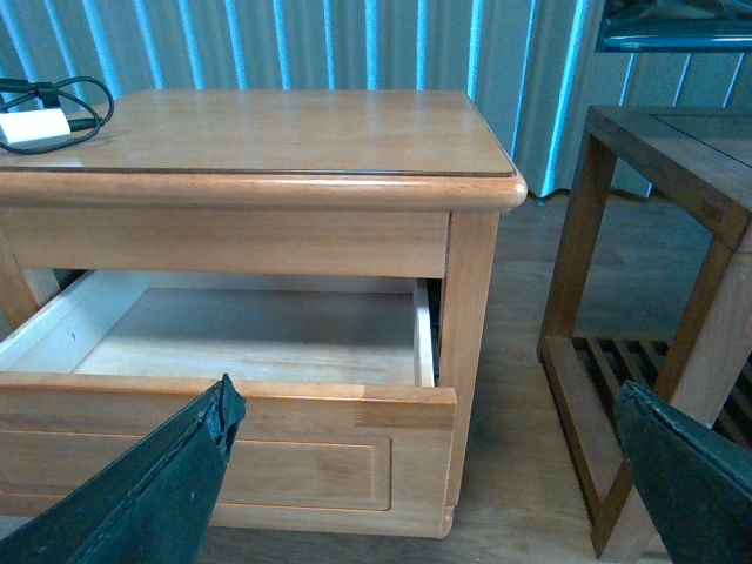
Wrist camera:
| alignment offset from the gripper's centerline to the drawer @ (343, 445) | Left 0.030 metres, down 0.167 metres. |
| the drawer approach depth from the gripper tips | 0.132 metres. |
